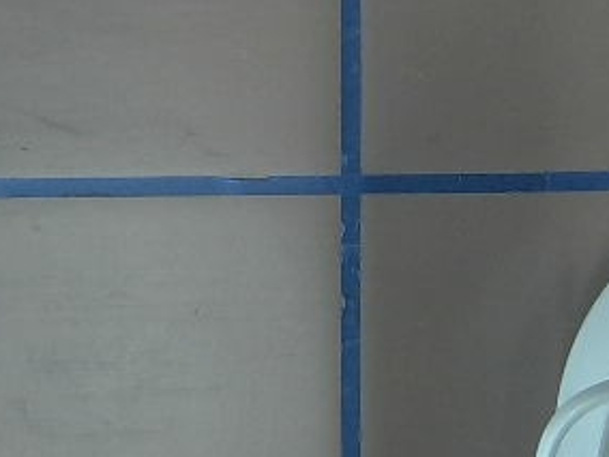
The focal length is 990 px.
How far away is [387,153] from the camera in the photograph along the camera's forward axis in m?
0.49

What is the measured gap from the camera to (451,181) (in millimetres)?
497

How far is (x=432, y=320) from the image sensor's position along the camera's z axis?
50.9cm

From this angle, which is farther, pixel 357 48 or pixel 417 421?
pixel 417 421

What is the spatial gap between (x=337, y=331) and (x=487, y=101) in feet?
0.45

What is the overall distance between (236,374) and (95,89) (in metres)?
0.16

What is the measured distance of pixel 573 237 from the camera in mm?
502

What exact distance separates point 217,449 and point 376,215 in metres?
0.15

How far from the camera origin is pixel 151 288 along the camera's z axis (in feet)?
1.66

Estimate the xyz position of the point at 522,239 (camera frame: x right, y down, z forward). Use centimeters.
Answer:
(10.9, 0.5, 50.2)

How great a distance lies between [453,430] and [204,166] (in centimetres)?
18.7

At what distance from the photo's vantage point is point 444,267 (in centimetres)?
50.4

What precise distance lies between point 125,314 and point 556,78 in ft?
0.81

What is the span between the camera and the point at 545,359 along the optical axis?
1.684 feet

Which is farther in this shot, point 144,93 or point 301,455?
point 301,455

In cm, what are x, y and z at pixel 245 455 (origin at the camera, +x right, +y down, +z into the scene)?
(-3.1, 11.7, 52.2)

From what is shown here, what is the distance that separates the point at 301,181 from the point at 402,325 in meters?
0.09

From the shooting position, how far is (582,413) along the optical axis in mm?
394

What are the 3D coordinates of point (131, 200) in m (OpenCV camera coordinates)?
(-0.087, -0.014, 0.498)

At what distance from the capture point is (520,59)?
1.593ft
